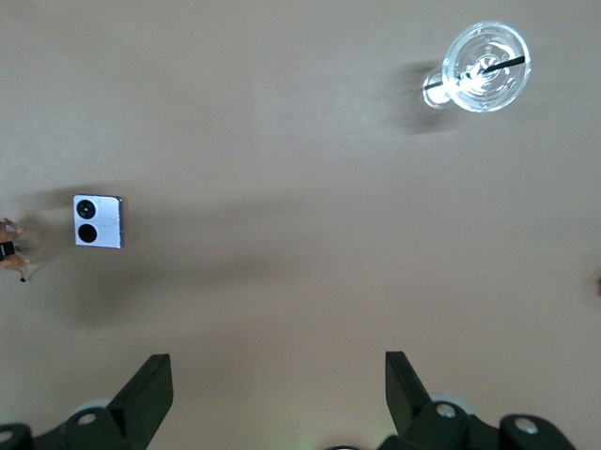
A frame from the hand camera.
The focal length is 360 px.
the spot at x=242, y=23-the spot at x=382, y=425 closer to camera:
spot at x=242, y=23
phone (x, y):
x=98, y=220
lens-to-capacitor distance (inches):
Not in frame.
